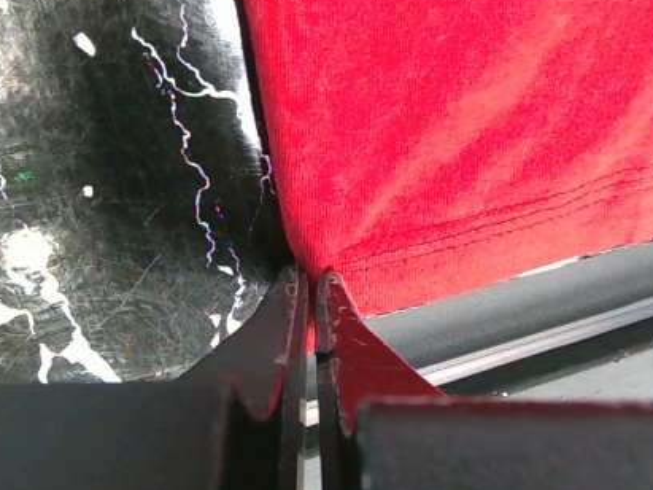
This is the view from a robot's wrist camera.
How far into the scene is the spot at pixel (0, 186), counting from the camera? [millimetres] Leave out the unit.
121
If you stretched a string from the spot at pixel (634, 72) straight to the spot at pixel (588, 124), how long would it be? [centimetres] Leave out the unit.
1.8
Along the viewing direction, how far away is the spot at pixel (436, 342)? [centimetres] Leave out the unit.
18.1
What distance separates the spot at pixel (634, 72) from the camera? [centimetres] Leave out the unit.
15.6
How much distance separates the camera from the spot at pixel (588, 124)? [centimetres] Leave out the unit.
15.7
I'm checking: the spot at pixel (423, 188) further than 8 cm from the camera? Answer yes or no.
yes
